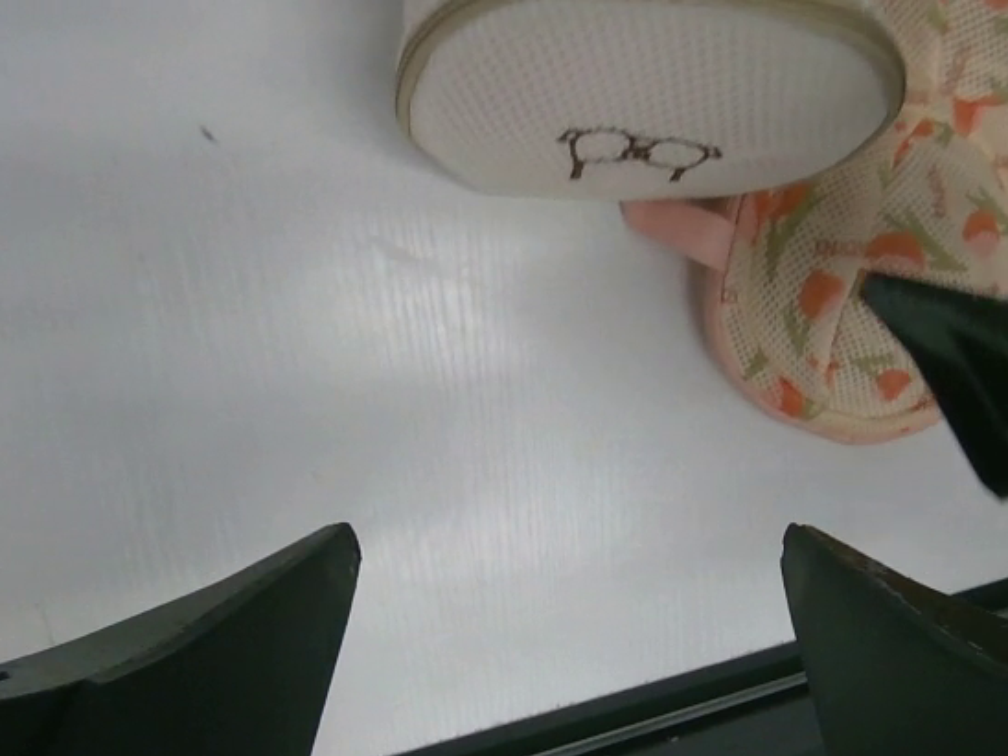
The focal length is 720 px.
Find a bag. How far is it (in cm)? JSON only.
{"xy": [567, 100], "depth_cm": 21.5}
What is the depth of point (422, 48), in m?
0.20
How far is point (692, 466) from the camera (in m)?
0.36
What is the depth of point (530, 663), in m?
0.35
